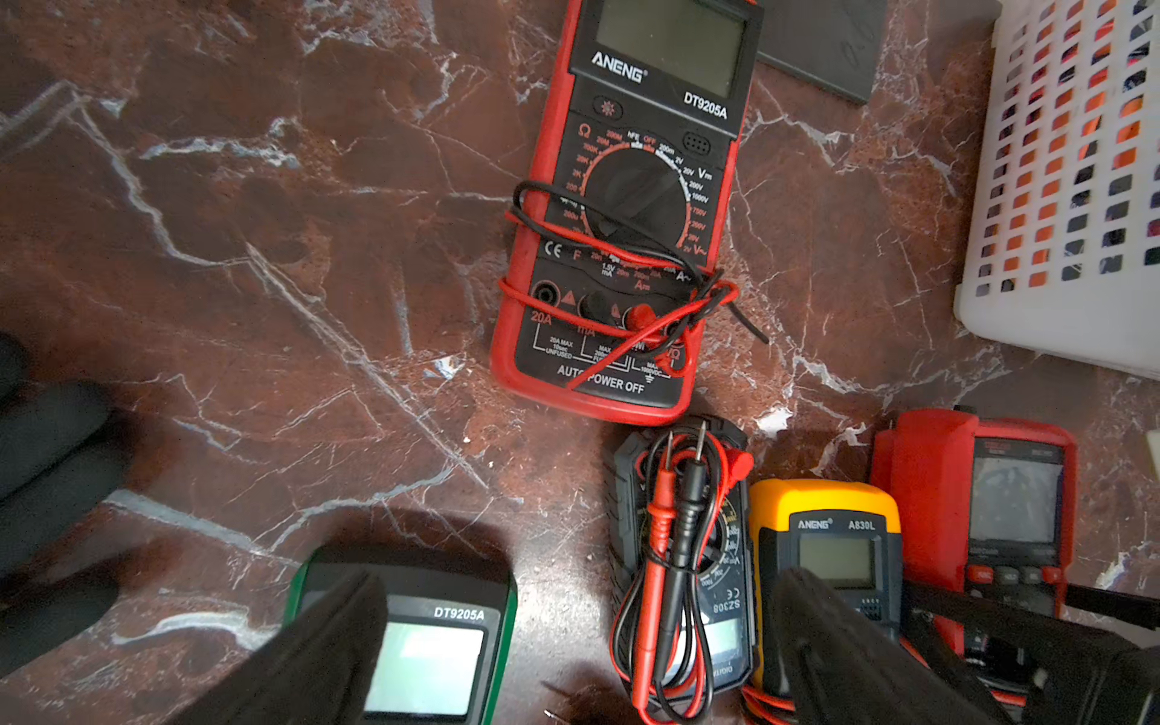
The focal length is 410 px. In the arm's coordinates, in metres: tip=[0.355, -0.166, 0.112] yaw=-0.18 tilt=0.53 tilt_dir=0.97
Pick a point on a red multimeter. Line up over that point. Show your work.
Red multimeter: at (980, 479)
Where the gripper would land: (528, 475)
Gap right in the image ≈ 0.209 m
Gap up in the image ≈ -0.002 m
Image right, in the arm's axes = (cos(yaw), sin(yaw)) = (cos(-0.18), sin(-0.18)) = (0.984, -0.179)
Image up, in the arm's axes = (-sin(yaw), cos(yaw)) = (0.179, 0.984)
Move = gap right × image right + gap up × image up = 0.209 × (0.984, -0.179) + (-0.002) × (0.179, 0.984) = (0.205, -0.039) m
New position = tip + move = (0.355, -0.166) + (0.205, -0.039) = (0.560, -0.205) m
Distance to move = √(0.205² + (-0.039)²) = 0.209 m
Lined up to begin with (within 0.02 m)? 0.209 ≥ 0.02, so no
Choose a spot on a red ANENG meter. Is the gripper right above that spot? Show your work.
Red ANENG meter: at (614, 288)
Where the gripper would land: (528, 475)
Gap right in the image ≈ 0.031 m
Gap up in the image ≈ 0.078 m
Image right, in the arm's axes = (cos(yaw), sin(yaw)) = (cos(-0.18), sin(-0.18)) = (0.984, -0.179)
Image up, in the arm's axes = (-sin(yaw), cos(yaw)) = (0.179, 0.984)
Move = gap right × image right + gap up × image up = 0.031 × (0.984, -0.179) + 0.078 × (0.179, 0.984) = (0.044, 0.071) m
New position = tip + move = (0.355, -0.166) + (0.044, 0.071) = (0.399, -0.095) m
Distance to move = √(0.044² + 0.071²) = 0.084 m
Lined up (within 0.02 m)? 0.084 ≥ 0.02, so no
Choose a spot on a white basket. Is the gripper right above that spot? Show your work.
White basket: at (1057, 290)
Where the gripper would land: (528, 475)
Gap right in the image ≈ 0.232 m
Gap up in the image ≈ 0.080 m
Image right, in the arm's axes = (cos(yaw), sin(yaw)) = (cos(-0.18), sin(-0.18)) = (0.984, -0.179)
Image up, in the arm's axes = (-sin(yaw), cos(yaw)) = (0.179, 0.984)
Move = gap right × image right + gap up × image up = 0.232 × (0.984, -0.179) + 0.080 × (0.179, 0.984) = (0.243, 0.037) m
New position = tip + move = (0.355, -0.166) + (0.243, 0.037) = (0.598, -0.129) m
Distance to move = √(0.243² + 0.037²) = 0.246 m
Lined up (within 0.02 m)? 0.246 ≥ 0.02, so no
